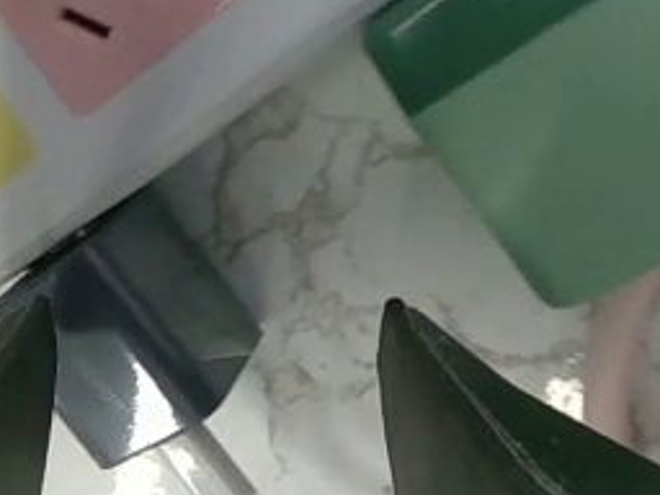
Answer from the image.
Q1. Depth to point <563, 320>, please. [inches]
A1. 6.5 inches

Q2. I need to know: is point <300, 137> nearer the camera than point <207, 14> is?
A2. no

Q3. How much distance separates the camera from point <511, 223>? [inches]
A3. 5.1 inches

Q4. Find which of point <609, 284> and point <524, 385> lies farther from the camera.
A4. point <524, 385>

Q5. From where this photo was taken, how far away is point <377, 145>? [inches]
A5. 6.4 inches

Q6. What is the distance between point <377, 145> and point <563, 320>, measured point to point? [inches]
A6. 1.6 inches

